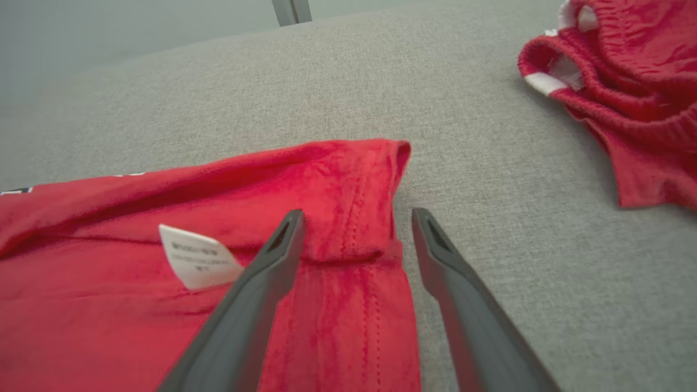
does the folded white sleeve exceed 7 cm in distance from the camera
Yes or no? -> Can't see any folded white sleeve
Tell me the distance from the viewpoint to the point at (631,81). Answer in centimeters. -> 12.3
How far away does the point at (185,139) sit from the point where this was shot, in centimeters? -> 19.0
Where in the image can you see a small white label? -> (199,262)
